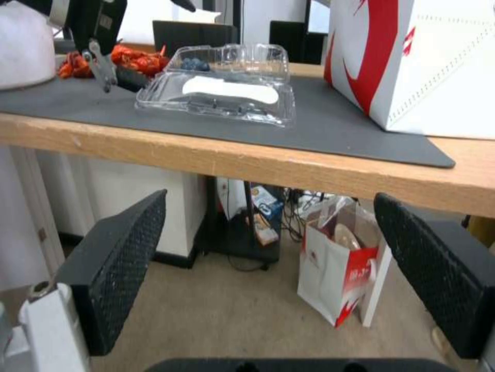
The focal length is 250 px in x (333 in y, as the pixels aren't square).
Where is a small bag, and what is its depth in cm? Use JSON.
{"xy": [341, 268], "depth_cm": 94.4}
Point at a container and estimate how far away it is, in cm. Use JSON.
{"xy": [221, 82], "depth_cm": 34.8}
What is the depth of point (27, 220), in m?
1.03
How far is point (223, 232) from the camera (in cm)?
132.6
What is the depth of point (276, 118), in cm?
30.4
